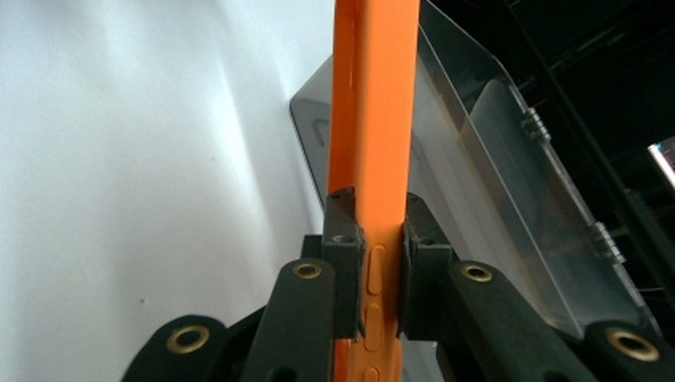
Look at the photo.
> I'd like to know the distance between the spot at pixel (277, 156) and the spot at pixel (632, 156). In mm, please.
About 1642 mm, straight-line.
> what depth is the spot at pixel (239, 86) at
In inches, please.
Depth: 8.2 in.
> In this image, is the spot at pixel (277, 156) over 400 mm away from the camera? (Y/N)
N
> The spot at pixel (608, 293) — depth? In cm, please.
I'd estimate 25.1 cm.
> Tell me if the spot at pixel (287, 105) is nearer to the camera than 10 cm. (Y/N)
N
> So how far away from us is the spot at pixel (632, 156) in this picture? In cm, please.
I'd say 133.4 cm.
